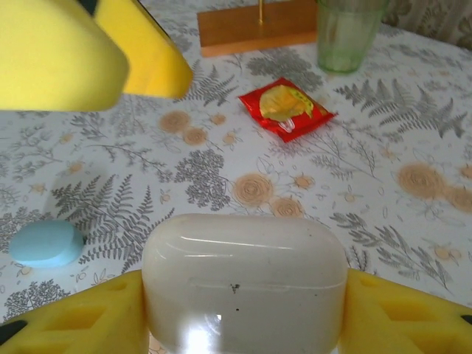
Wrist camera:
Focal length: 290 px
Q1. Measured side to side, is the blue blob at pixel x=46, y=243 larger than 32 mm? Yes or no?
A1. yes

